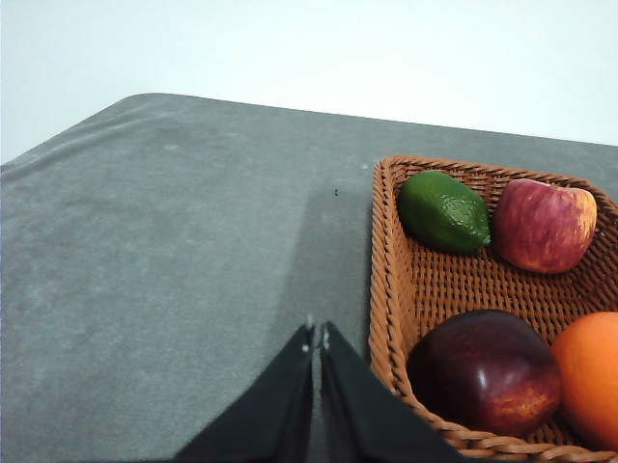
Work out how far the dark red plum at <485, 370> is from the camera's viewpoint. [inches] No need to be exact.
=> About 8 inches
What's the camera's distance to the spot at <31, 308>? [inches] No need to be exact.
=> About 11 inches
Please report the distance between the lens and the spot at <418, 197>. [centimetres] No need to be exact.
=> About 36 centimetres
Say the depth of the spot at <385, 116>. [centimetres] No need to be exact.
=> About 71 centimetres
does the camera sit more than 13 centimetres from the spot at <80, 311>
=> Yes
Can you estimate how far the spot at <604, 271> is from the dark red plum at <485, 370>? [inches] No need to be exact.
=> About 8 inches
